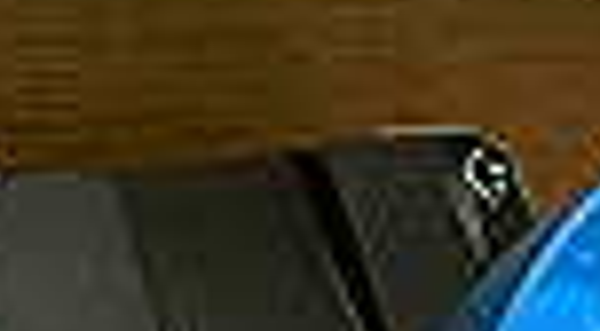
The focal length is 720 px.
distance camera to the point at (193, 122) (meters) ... 0.88
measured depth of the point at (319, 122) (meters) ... 0.96
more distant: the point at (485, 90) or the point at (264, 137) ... point at (485, 90)
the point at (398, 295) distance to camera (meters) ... 0.60
